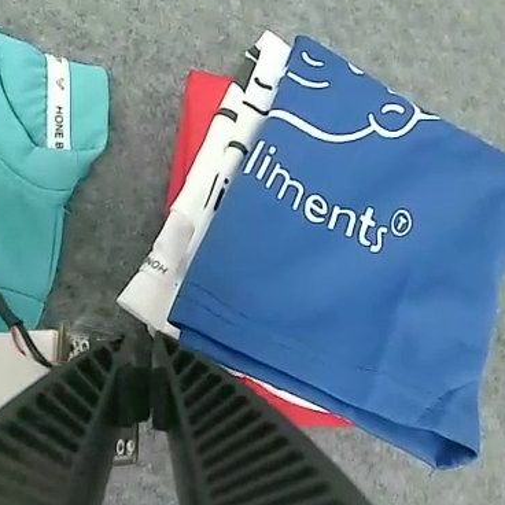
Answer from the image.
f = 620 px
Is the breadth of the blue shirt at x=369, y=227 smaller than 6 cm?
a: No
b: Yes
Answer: a
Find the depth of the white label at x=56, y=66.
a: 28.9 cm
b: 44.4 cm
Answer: a
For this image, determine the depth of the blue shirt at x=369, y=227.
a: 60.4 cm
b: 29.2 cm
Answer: b
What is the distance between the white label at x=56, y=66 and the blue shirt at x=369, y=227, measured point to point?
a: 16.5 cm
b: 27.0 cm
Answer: a
